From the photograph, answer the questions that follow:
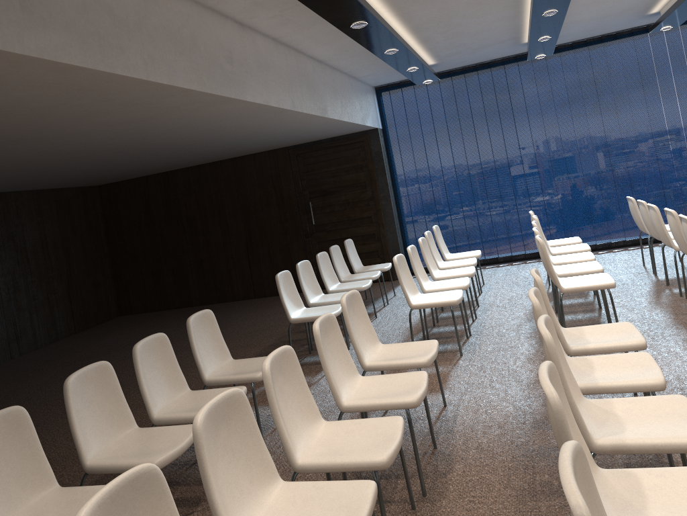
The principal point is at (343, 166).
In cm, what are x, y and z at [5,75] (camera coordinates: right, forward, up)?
(-171, 296, 46)

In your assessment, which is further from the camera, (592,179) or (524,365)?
(592,179)

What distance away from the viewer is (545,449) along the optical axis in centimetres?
323

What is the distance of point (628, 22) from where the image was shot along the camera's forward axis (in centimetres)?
811

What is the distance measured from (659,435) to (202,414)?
67.6 inches

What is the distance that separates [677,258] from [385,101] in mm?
4732

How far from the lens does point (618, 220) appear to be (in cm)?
870

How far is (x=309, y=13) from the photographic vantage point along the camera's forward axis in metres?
5.14

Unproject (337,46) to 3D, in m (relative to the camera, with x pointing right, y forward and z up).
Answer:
(-0.07, 6.51, 1.33)

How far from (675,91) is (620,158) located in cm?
124

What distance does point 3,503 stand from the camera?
251 centimetres

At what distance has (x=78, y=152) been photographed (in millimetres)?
6136

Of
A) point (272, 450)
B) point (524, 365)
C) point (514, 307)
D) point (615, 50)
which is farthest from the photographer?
point (615, 50)

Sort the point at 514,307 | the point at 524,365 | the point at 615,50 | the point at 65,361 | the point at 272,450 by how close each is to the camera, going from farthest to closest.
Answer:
the point at 615,50
the point at 65,361
the point at 514,307
the point at 524,365
the point at 272,450

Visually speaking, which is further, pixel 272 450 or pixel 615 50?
pixel 615 50

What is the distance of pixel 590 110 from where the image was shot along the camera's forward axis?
8.76 meters

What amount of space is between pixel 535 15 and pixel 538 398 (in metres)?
3.54

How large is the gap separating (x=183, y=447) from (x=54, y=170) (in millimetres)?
5363

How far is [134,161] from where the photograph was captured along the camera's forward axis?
8.00 meters

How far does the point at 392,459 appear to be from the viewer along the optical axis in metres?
2.47

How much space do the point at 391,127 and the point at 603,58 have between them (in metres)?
3.35

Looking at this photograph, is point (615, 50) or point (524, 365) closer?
point (524, 365)

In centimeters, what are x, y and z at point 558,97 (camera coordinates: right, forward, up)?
(325, 889, 105)
